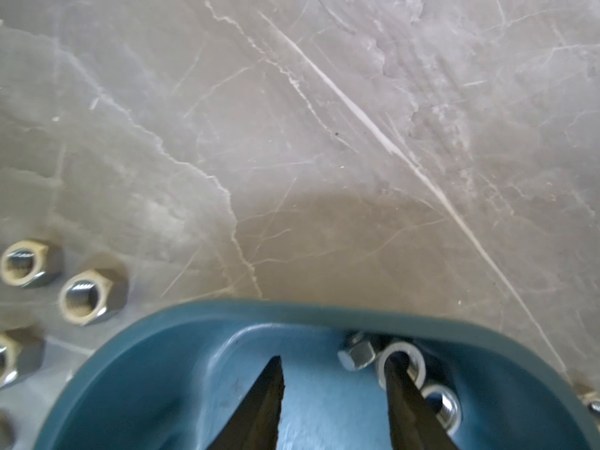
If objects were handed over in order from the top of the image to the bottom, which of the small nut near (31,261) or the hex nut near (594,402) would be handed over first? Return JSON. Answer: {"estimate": "the small nut"}
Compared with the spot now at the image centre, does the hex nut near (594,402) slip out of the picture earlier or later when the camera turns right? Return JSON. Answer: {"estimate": "later"}
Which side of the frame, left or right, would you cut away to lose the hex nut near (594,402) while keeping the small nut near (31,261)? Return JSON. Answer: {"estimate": "right"}
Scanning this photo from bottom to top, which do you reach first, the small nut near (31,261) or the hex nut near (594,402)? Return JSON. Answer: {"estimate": "the hex nut"}
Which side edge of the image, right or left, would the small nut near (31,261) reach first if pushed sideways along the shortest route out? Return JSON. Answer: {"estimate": "left"}
